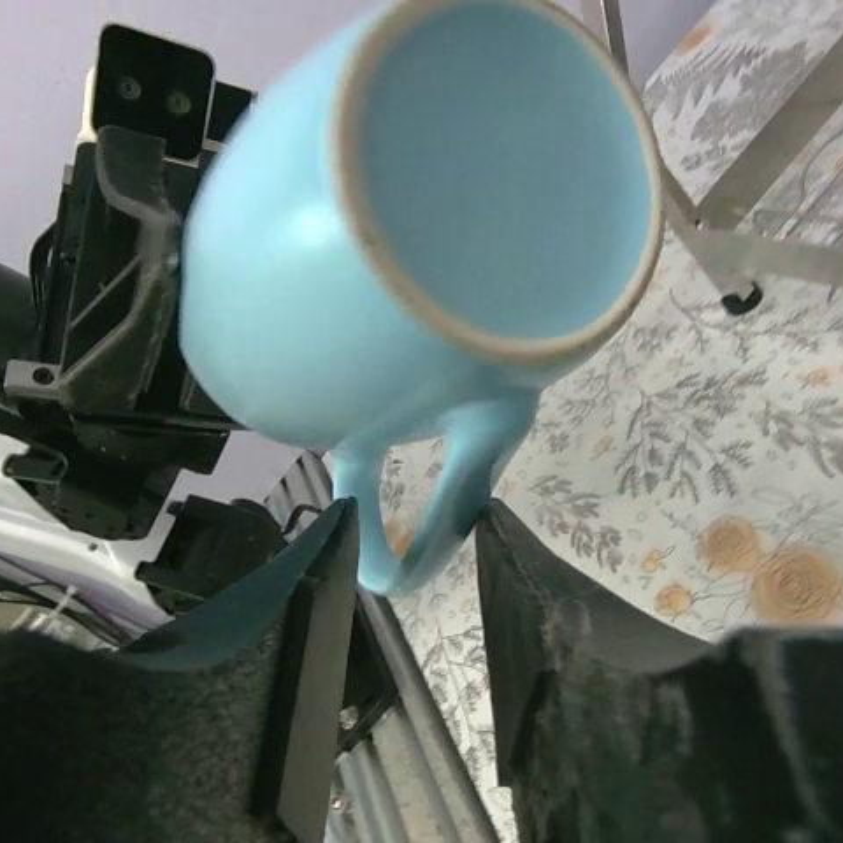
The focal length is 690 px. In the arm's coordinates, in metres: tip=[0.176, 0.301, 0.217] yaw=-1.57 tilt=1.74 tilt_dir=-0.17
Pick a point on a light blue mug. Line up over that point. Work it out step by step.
Light blue mug: at (424, 229)
Where the gripper would land: (840, 825)
Offset right in the image ≈ 0.051 m, ignoring height (the point only appears left of the landing spot because of the viewpoint)
Offset up in the image ≈ -0.018 m, ignoring height (the point only appears above the landing spot because of the viewpoint)
Image right, in the arm's axes = (cos(yaw), sin(yaw)) = (cos(-1.57), sin(-1.57)) = (0.001, -1.000)
Image up, in the arm's axes = (-sin(yaw), cos(yaw)) = (1.000, 0.001)
Move = offset right × image right + offset up × image up = 0.051 × (0.001, -1.000) + (-0.018) × (1.000, 0.001) = (-0.018, -0.051) m
Target = tip + move = (0.176, 0.301) + (-0.018, -0.051) = (0.158, 0.250) m
Distance to move = √((-0.018)² + (-0.051)²) = 0.054 m
Lined up already (within 0.02 m)? 0.054 ≥ 0.02, so no
